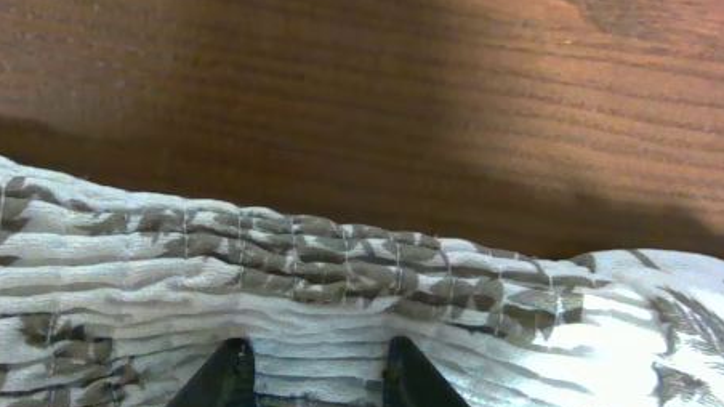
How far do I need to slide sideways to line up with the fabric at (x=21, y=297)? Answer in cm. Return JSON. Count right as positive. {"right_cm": -4.6}
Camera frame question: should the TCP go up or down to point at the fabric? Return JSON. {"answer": "up"}
